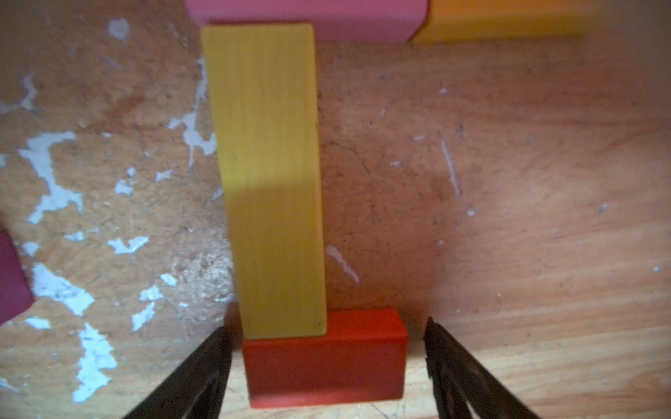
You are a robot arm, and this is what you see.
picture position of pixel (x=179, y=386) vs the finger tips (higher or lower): lower
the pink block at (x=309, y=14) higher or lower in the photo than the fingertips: higher
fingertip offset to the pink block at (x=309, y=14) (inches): left 0.2; up 4.0; forward 0.5
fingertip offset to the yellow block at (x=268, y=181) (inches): left 0.8; up 2.4; forward 0.2
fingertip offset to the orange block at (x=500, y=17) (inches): right 1.8; up 4.0; forward 0.6
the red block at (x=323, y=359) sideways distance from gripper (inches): left 0.1
